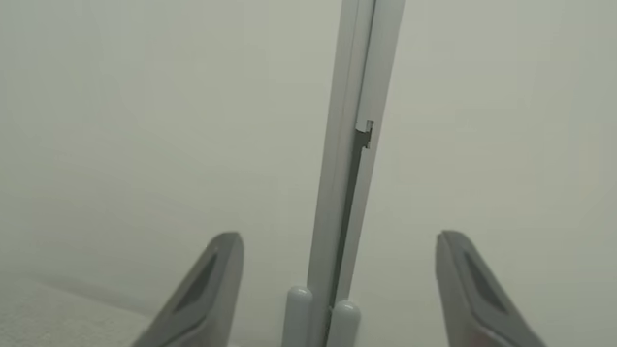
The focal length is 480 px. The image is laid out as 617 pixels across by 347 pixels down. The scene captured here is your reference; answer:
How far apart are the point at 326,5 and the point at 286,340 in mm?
458

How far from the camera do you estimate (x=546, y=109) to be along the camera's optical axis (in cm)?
49.2

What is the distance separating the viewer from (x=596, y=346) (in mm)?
533

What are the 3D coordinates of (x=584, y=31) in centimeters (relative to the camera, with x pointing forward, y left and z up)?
(46.2, -27.1, 14.0)

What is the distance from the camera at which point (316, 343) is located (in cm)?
68.4

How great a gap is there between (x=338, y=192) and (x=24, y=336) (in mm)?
369

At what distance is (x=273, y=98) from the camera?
602 mm

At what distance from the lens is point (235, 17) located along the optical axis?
23.22 inches

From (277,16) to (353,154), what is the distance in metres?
0.19

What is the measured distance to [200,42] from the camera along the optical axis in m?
0.61

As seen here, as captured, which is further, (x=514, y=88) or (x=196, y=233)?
(x=196, y=233)

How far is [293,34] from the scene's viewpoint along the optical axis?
0.57m

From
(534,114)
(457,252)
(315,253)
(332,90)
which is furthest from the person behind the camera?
(315,253)

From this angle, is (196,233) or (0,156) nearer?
(196,233)

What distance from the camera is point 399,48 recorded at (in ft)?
1.76

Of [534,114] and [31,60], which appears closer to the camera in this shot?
[534,114]

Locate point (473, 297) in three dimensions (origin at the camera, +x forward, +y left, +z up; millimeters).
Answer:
(83, -29, -22)

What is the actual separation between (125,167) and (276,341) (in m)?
0.34

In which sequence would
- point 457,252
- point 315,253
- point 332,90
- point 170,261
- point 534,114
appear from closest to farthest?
1. point 457,252
2. point 534,114
3. point 332,90
4. point 315,253
5. point 170,261

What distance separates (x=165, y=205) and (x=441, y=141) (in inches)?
15.82

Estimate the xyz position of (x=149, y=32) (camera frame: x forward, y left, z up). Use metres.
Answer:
(0.632, 0.203, 0.181)

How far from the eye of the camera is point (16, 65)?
71.7 centimetres

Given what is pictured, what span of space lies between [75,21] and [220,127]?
0.25 metres
